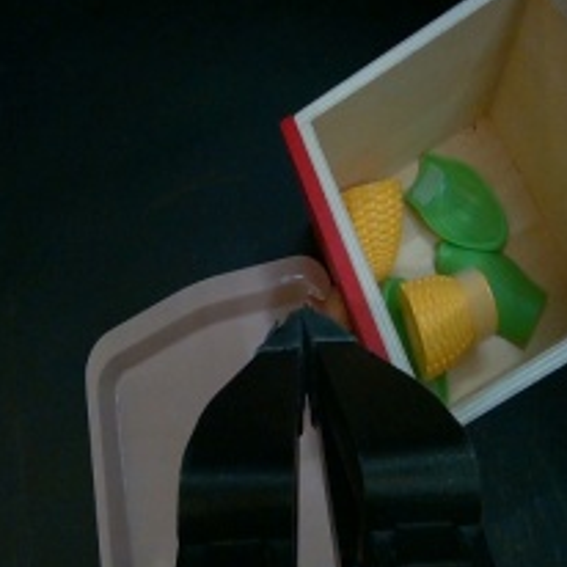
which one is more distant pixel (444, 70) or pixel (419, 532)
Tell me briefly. Of the pair pixel (444, 70) and pixel (419, 532), the one farther out is pixel (444, 70).
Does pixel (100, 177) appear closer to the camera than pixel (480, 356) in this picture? No
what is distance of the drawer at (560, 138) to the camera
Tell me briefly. The distance between the lens and the drawer at (560, 138) is 0.204 m.
